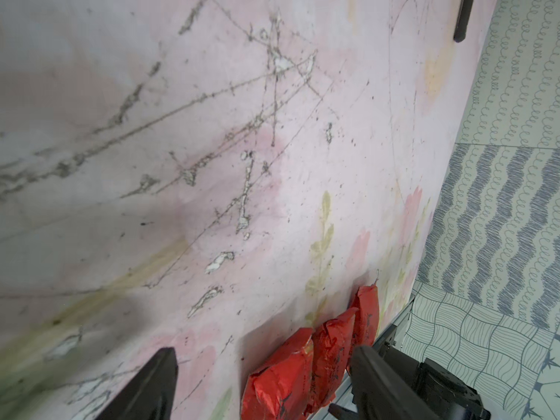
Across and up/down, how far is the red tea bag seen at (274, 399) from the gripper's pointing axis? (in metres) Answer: 0.007 metres to the right; 0.076 metres down
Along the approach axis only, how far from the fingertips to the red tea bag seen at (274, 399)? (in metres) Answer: 0.030 metres
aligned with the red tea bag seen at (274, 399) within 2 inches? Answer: No
